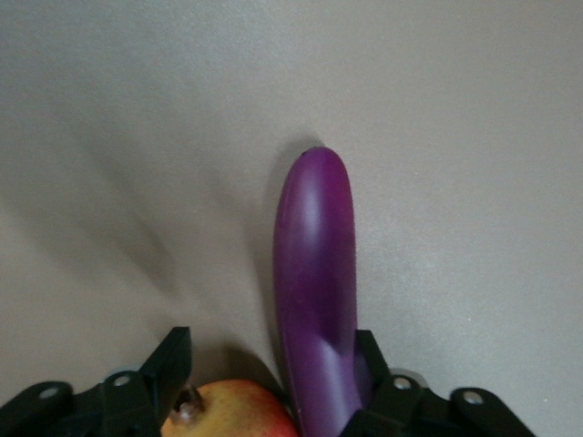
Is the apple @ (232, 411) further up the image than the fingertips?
no
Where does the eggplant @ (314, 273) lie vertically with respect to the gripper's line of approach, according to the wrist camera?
up: 43 mm
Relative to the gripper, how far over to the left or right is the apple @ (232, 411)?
left: 18 mm
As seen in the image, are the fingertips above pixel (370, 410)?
yes
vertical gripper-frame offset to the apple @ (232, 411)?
down: 24 mm
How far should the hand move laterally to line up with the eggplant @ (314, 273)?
right: 19 mm
